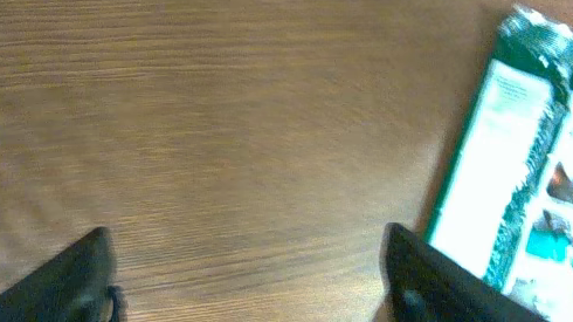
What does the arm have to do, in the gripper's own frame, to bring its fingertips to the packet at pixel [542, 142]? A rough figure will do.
244 millimetres right, then 89 millimetres down, then 201 millimetres forward
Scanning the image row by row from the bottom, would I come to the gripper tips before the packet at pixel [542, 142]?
yes
